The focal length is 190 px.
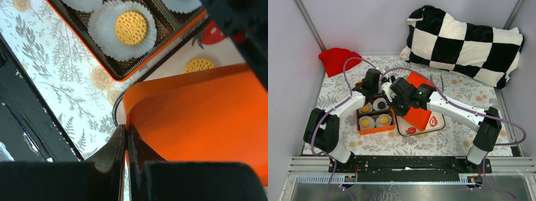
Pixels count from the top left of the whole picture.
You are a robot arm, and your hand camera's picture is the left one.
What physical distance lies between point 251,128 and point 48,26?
0.310m

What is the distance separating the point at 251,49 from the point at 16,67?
1.138 feet

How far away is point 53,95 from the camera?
0.322 meters

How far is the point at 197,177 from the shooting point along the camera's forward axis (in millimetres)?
32

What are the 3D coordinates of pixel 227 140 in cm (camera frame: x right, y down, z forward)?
(8.9, 3.8, 17.8)

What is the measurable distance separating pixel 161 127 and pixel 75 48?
0.217 m

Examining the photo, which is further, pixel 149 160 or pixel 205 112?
pixel 205 112

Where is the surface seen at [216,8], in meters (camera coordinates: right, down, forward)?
(0.038, -0.043, 0.087)

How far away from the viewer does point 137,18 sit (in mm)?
267

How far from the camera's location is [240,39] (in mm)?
85

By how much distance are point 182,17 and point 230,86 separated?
0.518 ft

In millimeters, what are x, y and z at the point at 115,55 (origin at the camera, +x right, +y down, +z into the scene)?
(-29, -67, 278)

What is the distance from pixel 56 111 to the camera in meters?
0.329

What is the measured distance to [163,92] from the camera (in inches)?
4.51

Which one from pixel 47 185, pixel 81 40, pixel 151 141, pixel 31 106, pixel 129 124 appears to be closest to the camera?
pixel 47 185

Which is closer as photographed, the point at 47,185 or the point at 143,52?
the point at 47,185

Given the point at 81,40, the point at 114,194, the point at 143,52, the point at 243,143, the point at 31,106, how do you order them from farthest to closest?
1. the point at 31,106
2. the point at 143,52
3. the point at 81,40
4. the point at 243,143
5. the point at 114,194

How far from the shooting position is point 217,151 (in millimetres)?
184

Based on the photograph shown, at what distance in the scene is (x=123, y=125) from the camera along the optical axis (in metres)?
0.134

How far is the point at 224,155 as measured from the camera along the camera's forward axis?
0.625 feet

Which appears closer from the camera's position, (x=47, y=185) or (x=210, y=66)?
(x=47, y=185)

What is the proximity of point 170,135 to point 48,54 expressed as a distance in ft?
0.822

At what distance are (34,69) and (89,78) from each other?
0.320ft
